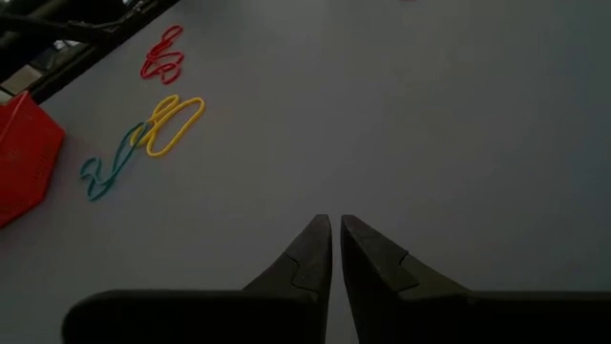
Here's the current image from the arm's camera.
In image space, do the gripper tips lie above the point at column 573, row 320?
Yes.
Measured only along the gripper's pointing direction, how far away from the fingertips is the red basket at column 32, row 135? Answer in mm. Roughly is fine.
Approximately 233 mm.
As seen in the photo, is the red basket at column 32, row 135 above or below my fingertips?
Above.
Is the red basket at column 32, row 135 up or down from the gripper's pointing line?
Down.
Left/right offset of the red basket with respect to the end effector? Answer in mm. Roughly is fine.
Left 311 mm.
